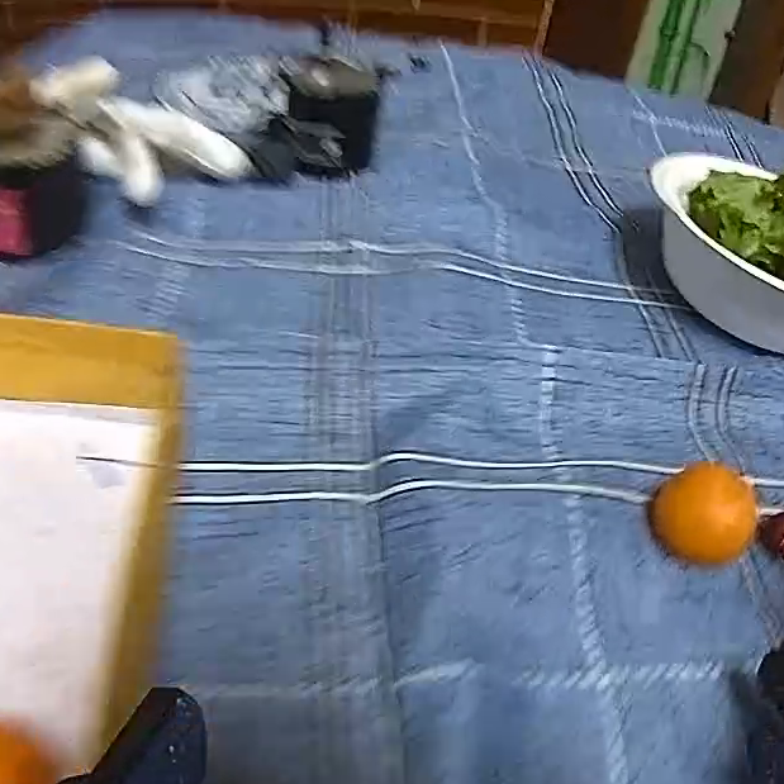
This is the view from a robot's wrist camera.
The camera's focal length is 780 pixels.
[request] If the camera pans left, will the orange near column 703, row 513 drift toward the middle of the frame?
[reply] no
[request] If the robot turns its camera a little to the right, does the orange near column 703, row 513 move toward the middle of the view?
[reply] yes
